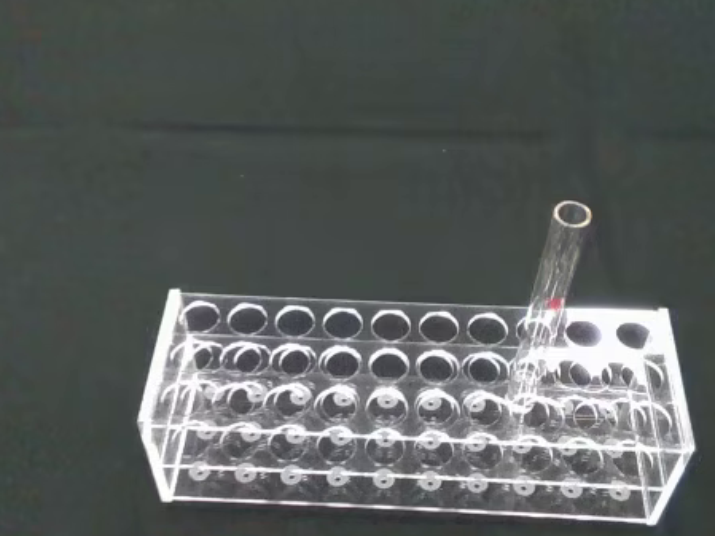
In this image, the depth of the surface at (319, 446) is roughly 48.8 centimetres.
Measured from the camera, the surface at (45, 533) is 47.9 centimetres away.
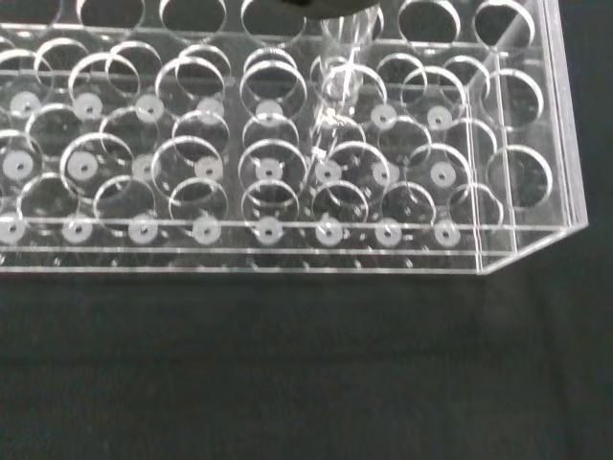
In this image, the depth of the surface at (597, 86) is roughly 28.5 centimetres.
Measured from the camera, the surface at (124, 168) is 23.0 centimetres away.
